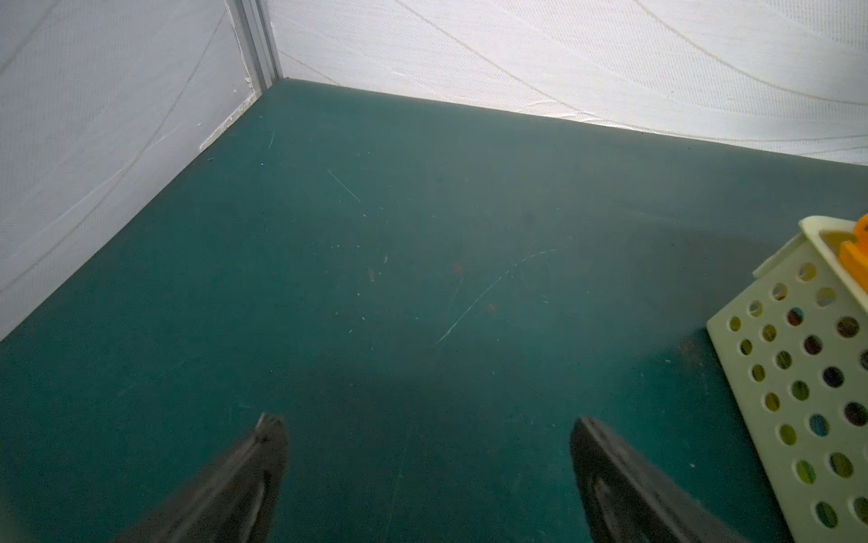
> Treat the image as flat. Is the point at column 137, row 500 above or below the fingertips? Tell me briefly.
In the image, the point at column 137, row 500 is below the fingertips.
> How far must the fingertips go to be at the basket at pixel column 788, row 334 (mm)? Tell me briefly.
The basket is 189 millimeters away.
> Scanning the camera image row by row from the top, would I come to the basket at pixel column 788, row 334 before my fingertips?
Yes.
